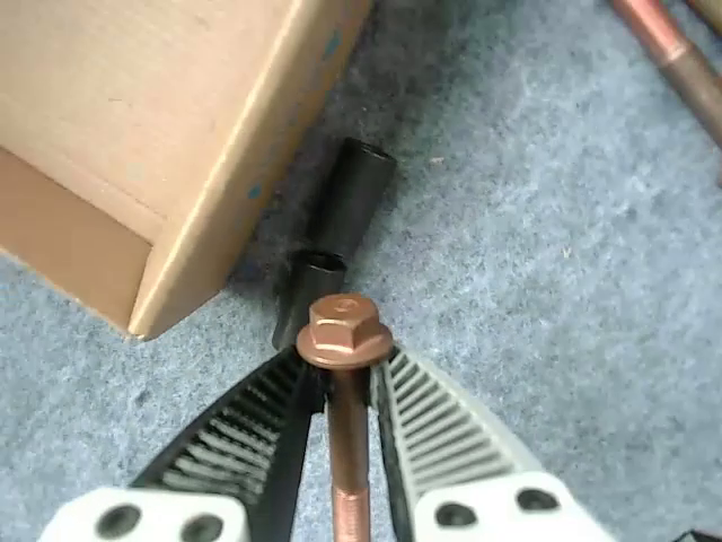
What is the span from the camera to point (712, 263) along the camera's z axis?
0.155 meters

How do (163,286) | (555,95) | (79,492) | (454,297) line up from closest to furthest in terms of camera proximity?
(163,286) < (555,95) < (454,297) < (79,492)

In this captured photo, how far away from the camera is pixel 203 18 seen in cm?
16.3

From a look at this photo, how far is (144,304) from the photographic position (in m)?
0.132

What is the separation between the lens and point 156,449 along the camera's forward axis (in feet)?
0.694

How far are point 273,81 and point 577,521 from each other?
100mm

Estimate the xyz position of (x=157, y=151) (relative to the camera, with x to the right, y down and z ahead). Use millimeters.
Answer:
(-70, -42, 177)

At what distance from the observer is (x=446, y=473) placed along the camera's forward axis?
0.083m

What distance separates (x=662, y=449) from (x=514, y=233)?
89 millimetres

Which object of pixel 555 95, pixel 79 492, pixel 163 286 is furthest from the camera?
pixel 79 492

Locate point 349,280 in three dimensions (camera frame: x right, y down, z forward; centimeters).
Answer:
(-0.4, 0.3, 17.8)

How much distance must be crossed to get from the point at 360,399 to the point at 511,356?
7.3 cm

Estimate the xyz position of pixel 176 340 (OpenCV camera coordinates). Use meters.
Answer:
(-0.071, 0.026, 0.197)

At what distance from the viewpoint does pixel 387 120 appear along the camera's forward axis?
162 mm

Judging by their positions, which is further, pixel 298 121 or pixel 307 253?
pixel 307 253

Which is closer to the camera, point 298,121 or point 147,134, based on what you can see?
point 298,121

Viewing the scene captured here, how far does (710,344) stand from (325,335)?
126 mm

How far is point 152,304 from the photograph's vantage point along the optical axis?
131mm

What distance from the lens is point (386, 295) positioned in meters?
0.176

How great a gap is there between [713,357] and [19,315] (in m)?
0.255

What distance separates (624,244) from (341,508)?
115 mm

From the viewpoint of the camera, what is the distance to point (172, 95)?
17.2 cm
